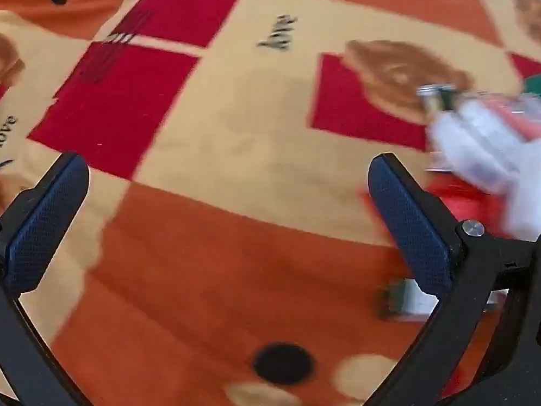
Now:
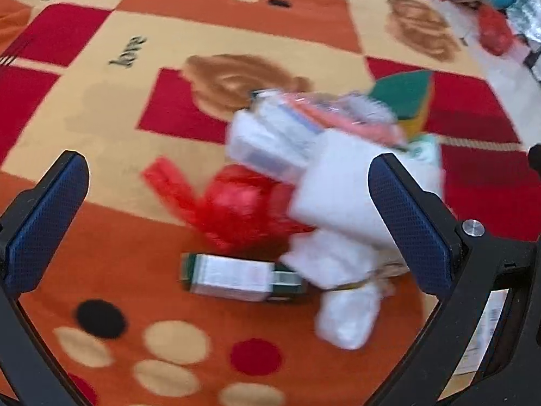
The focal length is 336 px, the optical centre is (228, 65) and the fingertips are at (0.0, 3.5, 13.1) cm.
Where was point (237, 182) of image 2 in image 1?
[452, 194]
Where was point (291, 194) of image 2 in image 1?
[503, 207]
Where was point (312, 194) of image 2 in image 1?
[538, 208]
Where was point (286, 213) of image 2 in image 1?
[500, 228]
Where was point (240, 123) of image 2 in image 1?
[445, 125]
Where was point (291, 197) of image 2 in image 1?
[503, 211]
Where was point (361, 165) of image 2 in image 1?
out of view
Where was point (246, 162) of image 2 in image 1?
[466, 172]
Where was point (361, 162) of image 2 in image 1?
out of view
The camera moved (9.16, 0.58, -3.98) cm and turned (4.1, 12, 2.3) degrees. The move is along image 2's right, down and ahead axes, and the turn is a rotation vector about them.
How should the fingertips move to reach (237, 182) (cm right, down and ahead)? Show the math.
In image 1: (452, 194)
Lens distortion: too large to triangulate
Depth ≈ 20.7 cm
Right of the camera ≈ 0.6 cm
Down from the camera ≈ 7.5 cm
From the fingertips = (right, down, depth) - fingertips = (0.6, 7.5, 20.7) - (0.0, 3.5, 13.1) = (0.6, 4.0, 7.6) cm
Between the fingers? no
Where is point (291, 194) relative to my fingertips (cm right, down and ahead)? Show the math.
In image 1: (503, 207)
Lens distortion: too large to triangulate
Depth ≈ 20.0 cm
Right of the camera ≈ 4.0 cm
Down from the camera ≈ 8.2 cm
From the fingertips = (right, down, depth) - fingertips = (4.0, 8.2, 20.0) - (0.0, 3.5, 13.1) = (4.0, 4.7, 6.9) cm
Between the fingers? no
